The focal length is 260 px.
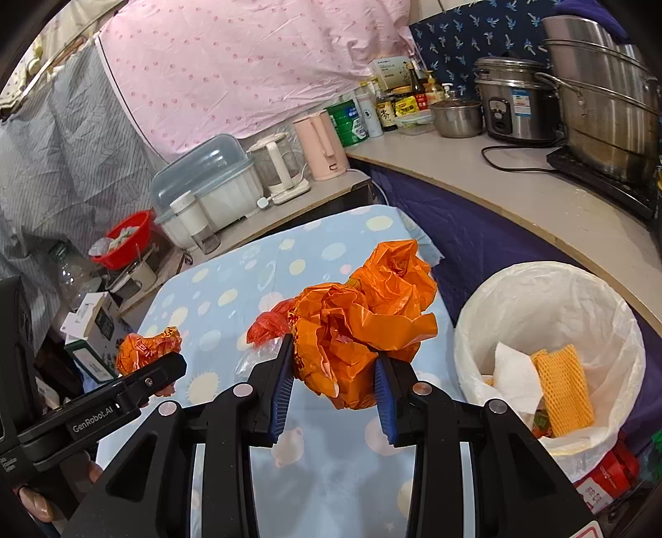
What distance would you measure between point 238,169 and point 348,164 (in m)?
0.399

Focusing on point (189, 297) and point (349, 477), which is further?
point (189, 297)

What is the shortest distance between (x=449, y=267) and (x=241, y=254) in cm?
61.9

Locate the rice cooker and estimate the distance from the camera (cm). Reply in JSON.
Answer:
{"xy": [517, 107], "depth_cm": 42.1}

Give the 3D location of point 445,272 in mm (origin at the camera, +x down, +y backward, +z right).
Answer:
(-19, -802, 376)

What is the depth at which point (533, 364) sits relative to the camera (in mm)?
279

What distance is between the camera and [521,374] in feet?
0.914

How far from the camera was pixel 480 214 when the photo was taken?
1.672 feet

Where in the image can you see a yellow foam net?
(562,388)

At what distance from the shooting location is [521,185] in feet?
1.229

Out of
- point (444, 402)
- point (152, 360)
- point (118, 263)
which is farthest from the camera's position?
point (118, 263)

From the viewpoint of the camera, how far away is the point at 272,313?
1.149ft

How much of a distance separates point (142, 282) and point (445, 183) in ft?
3.185

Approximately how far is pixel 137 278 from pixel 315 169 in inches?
29.68

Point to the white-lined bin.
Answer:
(612, 331)

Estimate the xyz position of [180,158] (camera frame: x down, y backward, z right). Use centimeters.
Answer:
(-42.6, -72.5, -54.3)

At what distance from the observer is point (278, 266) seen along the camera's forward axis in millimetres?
487

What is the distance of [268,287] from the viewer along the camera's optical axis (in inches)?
17.88

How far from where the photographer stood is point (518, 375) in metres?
0.279

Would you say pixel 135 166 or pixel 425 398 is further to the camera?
pixel 135 166
